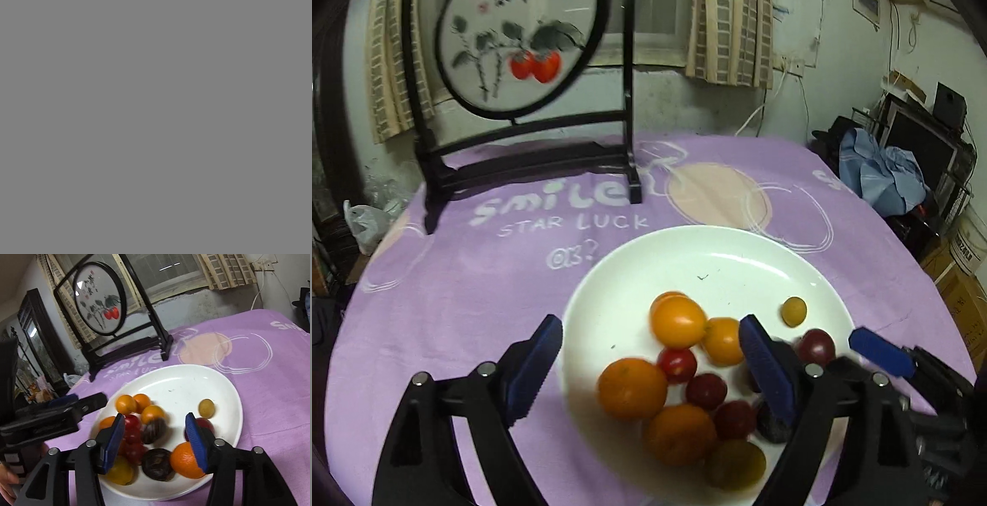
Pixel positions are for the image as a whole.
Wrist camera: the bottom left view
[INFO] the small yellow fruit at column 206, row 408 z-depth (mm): 181
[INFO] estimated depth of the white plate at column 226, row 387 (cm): 18.9
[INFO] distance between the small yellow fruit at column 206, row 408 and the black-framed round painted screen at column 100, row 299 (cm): 44.7
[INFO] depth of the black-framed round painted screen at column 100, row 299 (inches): 15.0
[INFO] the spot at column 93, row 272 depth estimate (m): 0.310
